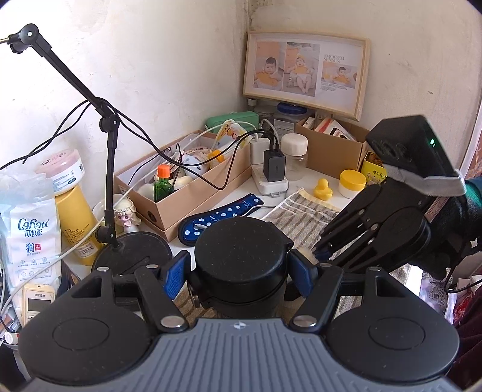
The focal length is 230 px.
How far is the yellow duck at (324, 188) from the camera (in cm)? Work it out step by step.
Physical span ≈ 4.4 cm
Opposite edges: (319, 199), (328, 182)
Span in pixels = √((328 - 319)² + (199 - 182)²) = 19 px
Distance from the camera = focal length × physical span / span in pixels = 230 × 4.4 / 19 = 53.3 cm
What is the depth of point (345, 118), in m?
0.518
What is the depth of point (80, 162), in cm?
31.6
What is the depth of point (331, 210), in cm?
45.8
